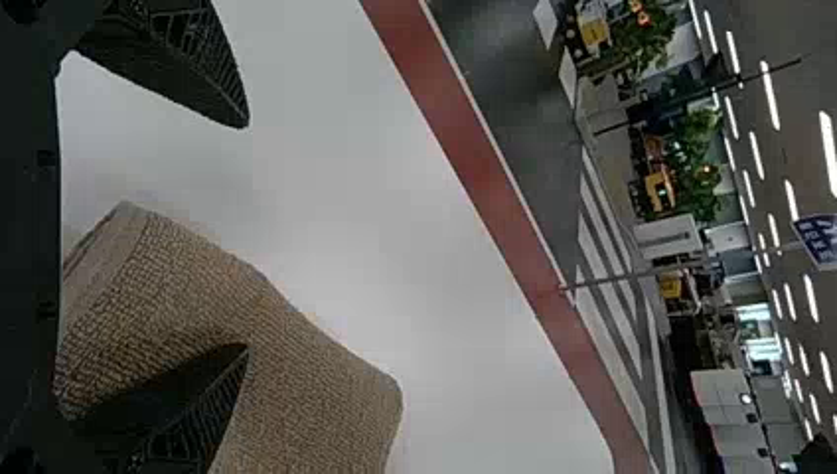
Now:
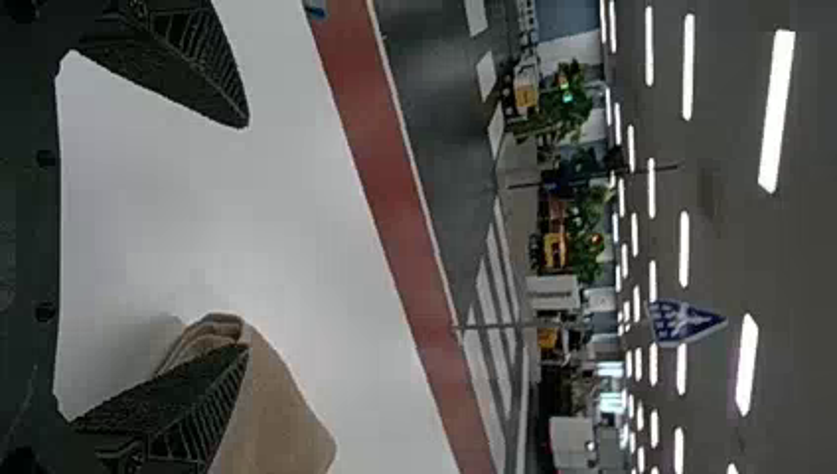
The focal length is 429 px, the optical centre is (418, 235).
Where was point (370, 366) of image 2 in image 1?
[477, 288]
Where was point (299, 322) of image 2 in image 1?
[361, 232]
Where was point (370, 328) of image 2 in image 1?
[466, 243]
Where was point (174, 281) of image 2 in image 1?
[143, 167]
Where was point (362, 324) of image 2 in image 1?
[454, 238]
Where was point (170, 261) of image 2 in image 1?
[130, 140]
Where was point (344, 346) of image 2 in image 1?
[435, 263]
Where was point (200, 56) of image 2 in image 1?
on the gripper
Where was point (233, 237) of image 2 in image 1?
hidden
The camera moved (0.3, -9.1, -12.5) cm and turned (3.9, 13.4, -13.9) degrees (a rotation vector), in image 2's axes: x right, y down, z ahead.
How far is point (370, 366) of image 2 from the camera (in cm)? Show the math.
Match in image 1: (477, 288)
Lens distortion: small
With the camera's turn undone = (477, 288) rotated by (-3.9, -13.4, 13.9) degrees = (359, 318)
Parallax in y = 318 - 366 = -48 px
Pixels from centre = 318 - 235 = 83 px
Depth = (focal length * move down - pixels from centre * move ahead) / parallax = (429 * (-9.1) - 83 * (-12.5)) / (-48) = (-3903.9 - (-1037.5)) / (-48) = -2866.4 / (-48) = 59.7 cm
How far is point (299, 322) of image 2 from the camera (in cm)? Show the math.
Match in image 1: (361, 232)
Lens distortion: small
With the camera's turn undone = (361, 232) rotated by (-3.9, -13.4, 13.9) degrees = (253, 235)
Parallax in y = 235 - 322 = -87 px
Pixels from centre = 235 - 235 = 0 px
Depth = (focal length * move down - pixels from centre * move ahead) / parallax = (429 * (-9.1) - 0 * (-12.5)) / (-87) = (-3903.9 - 0) / (-87) = -3903.9 / (-87) = 44.9 cm
